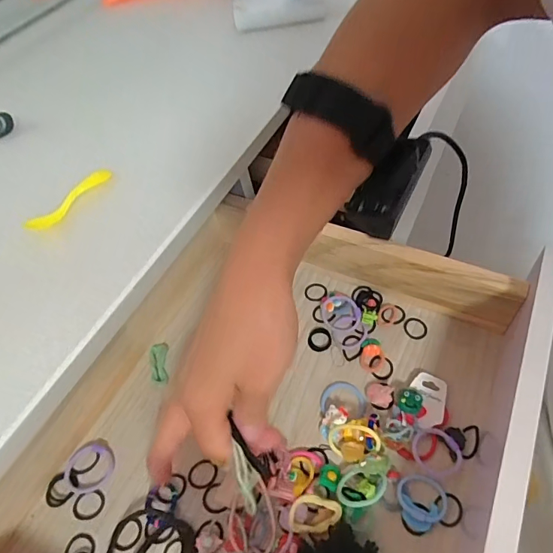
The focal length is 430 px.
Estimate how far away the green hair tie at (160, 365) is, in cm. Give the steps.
Endpoints: (159, 342), (158, 383)
True size: about 3.5 cm
Apparent size = sqrt((159 - 158)^2 + (383 - 342)^2) = 41 px
Distance = focal length * true size / apparent size = 430 * 3.5 / 41 = 36.7 cm
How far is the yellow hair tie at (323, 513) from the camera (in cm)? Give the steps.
Endpoints: (288, 514), (342, 514)
True size: about 3.6 cm
Apparent size = 342 - 288 = 54 px
Distance = focal length * true size / apparent size = 430 * 3.6 / 54 = 28.7 cm
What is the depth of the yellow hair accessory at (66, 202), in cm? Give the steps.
Endpoints: (31, 229), (111, 171)
True size: about 7.7 cm
Apparent size = sqrt((111 - 31)^2 + (229 - 171)^2) = 99 px
Distance = focal length * true size / apparent size = 430 * 7.7 / 99 = 33.4 cm
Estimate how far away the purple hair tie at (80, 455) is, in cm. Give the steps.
Endpoints: (66, 484), (113, 451)
True size: about 4.4 cm
Apparent size = sqrt((113 - 66)^2 + (484 - 451)^2) = 57 px
Distance = focal length * true size / apparent size = 430 * 4.4 / 57 = 33.2 cm
